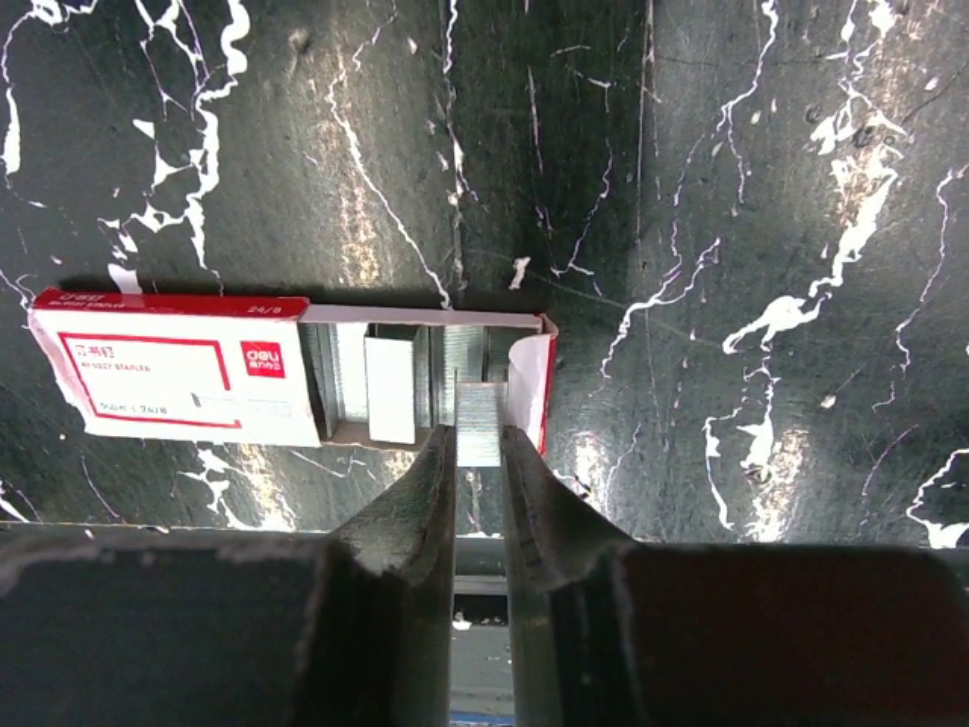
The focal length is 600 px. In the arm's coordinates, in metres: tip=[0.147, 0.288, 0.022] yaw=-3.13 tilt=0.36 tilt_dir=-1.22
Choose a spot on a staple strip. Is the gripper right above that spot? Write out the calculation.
Staple strip: at (482, 403)
Spot straight below the gripper: (483, 447)
Offset right in the picture ≈ 0.000 m
Offset up in the picture ≈ 0.013 m
Picture right, in the arm's axes = (cos(yaw), sin(yaw)) = (cos(-3.13), sin(-3.13)) = (-1.000, -0.012)
Picture up, in the arm's axes = (-sin(yaw), cos(yaw)) = (0.012, -1.000)
Move = offset right · picture right + offset up · picture up = 0.000 · (-1.000, -0.012) + 0.013 · (0.012, -1.000) = (0.000, -0.013) m
Goal = tip + move = (0.147, 0.288) + (0.000, -0.013) = (0.147, 0.275) m
Distance to move = √(0.000² + (-0.013)²) = 0.013 m
Lined up (within 0.02 m)? 0.013 < 0.02, so yes
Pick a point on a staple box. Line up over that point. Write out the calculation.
Staple box: at (182, 386)
Spot straight below the gripper: (483, 447)
Offset right in the picture ≈ -0.077 m
Offset up in the picture ≈ 0.014 m
Picture right, in the arm's axes = (cos(yaw), sin(yaw)) = (cos(-3.13), sin(-3.13)) = (-1.000, -0.012)
Picture up, in the arm's axes = (-sin(yaw), cos(yaw)) = (0.012, -1.000)
Move = offset right · picture right + offset up · picture up = -0.077 · (-1.000, -0.012) + 0.014 · (0.012, -1.000) = (0.077, -0.013) m
Goal = tip + move = (0.147, 0.288) + (0.077, -0.013) = (0.224, 0.275) m
Distance to move = √(0.077² + (-0.013)²) = 0.078 m
Lined up to begin with (within 0.02 m)? 0.078 ≥ 0.02, so no
